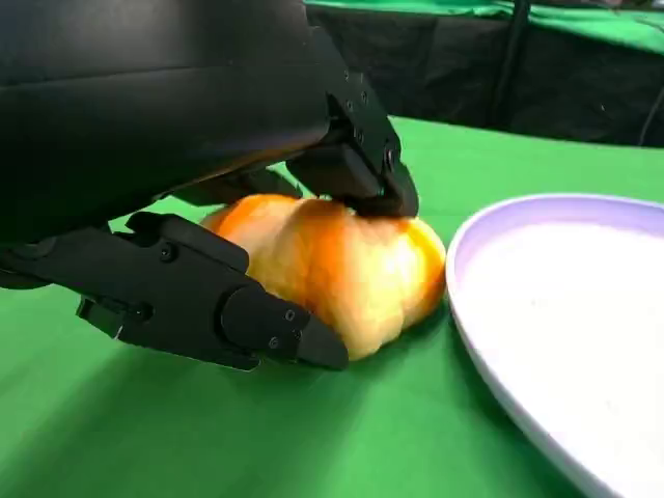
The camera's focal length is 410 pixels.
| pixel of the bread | 342,275 |
